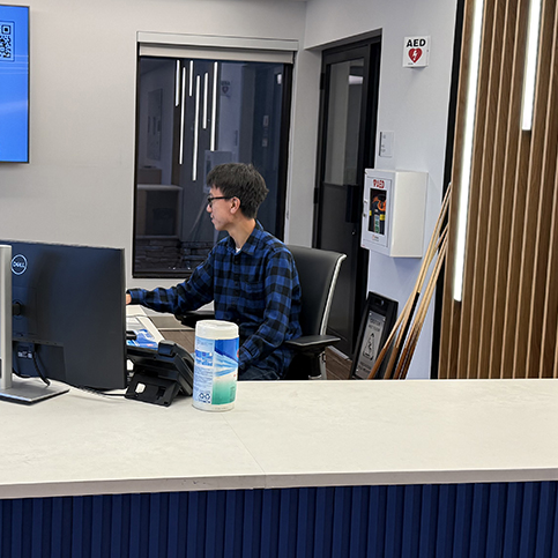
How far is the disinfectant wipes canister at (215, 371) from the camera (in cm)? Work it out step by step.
Edges: (218, 319), (214, 411)
True span ≈ 20.9 cm
Span in pixels = √((218 − 214)² + (411 − 319)²) = 92 px
Focal length ≈ 940 px
Depth = focal length × true span / span in pixels = 940 × 20.9 / 92 = 213.5 cm
